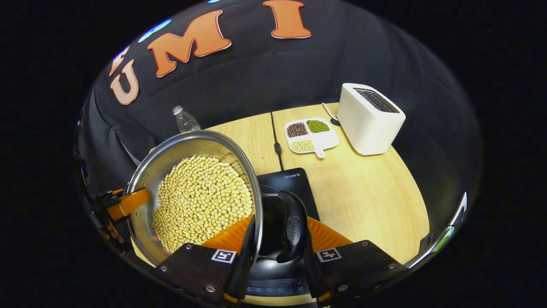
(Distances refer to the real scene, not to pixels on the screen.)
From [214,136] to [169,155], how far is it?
115 millimetres

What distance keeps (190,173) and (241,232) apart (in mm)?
158

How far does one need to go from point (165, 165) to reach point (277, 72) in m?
0.51

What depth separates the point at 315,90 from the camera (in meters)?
0.52

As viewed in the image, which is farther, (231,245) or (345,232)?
(345,232)

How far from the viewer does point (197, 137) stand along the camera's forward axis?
196 mm

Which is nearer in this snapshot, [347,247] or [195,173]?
[347,247]

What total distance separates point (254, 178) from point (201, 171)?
128 millimetres

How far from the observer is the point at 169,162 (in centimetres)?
20.6

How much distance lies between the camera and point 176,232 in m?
0.15

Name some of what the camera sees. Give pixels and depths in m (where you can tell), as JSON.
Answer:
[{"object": "pot", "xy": [201, 201], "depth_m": 0.178}, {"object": "cooktop", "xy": [285, 182]}]

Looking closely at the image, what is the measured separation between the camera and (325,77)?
0.46m

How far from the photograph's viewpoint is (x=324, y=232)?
0.314 feet

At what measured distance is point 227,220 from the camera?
0.16m

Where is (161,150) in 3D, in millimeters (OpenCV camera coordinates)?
(-211, -14, 191)

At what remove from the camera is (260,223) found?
0.11 metres

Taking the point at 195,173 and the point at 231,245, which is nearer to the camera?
the point at 231,245

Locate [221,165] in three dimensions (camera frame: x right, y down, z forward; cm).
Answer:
(-8.8, 1.5, 21.5)
